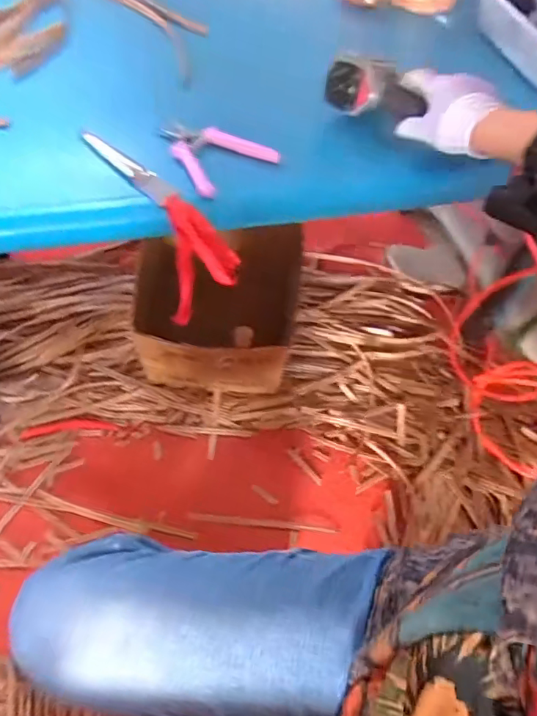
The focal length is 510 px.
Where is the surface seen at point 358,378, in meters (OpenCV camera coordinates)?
(0.189, 0.045, 1.071)

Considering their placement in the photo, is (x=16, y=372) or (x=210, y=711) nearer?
(x=210, y=711)

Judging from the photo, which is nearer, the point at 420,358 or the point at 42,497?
the point at 42,497

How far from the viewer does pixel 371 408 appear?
3.411ft

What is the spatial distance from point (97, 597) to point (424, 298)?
3.337ft

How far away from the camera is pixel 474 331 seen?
113.8cm

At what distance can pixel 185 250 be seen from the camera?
615mm

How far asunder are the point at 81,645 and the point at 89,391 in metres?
0.690

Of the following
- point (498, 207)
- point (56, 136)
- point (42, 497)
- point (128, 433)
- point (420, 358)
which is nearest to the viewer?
point (498, 207)

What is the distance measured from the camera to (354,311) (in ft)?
3.800

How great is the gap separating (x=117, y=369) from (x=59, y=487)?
267 mm

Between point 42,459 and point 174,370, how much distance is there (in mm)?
298

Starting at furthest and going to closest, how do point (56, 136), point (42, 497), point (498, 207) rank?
point (42, 497) > point (56, 136) > point (498, 207)

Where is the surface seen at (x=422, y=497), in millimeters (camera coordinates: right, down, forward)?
(292, 265, 950)

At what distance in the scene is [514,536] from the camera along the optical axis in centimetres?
24.3

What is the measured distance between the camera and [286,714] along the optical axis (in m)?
0.371

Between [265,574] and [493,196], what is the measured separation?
17.35 inches

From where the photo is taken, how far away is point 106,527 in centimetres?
85.5

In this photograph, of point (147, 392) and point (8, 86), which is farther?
point (147, 392)

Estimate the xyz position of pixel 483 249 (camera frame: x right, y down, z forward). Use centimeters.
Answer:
(46.1, -23.1, 112.4)

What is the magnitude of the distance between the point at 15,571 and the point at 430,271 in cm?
109.9

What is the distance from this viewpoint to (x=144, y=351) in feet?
2.778

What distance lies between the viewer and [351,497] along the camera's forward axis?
37.18 inches
